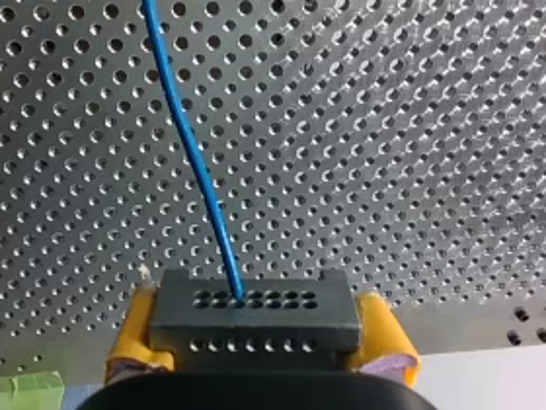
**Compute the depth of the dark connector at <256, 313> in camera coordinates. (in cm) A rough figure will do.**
approx. 12 centimetres

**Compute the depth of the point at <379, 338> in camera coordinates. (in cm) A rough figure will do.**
approx. 12 centimetres

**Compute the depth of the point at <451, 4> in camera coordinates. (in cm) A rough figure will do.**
approx. 38 centimetres

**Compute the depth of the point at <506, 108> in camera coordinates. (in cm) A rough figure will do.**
approx. 42 centimetres

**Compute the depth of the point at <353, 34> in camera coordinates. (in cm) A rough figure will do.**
approx. 38 centimetres

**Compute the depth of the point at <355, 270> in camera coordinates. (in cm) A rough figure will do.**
approx. 49 centimetres

